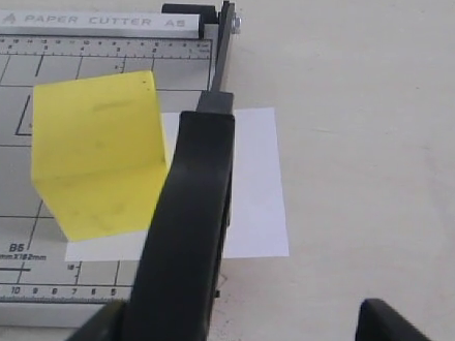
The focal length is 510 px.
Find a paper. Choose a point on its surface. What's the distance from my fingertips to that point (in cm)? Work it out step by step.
Where the fingertips would meet: pixel (244, 335), depth ≈ 12.0 cm
Paper: pixel (98, 153), depth ≈ 23.8 cm
Forward = object depth − fingertip depth = 23.8 − 12.0 = 11.8 cm
Right of the fingertips ≈ -6.8 cm
Down from the fingertips ≈ -5.3 cm
Straight-line distance = √(forward² + right² + down²) = √(11.8² + (-6.8)² + (-5.3)²) = 14.6 cm
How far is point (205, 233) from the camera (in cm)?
12.9
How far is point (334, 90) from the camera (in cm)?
39.4
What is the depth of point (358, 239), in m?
0.322
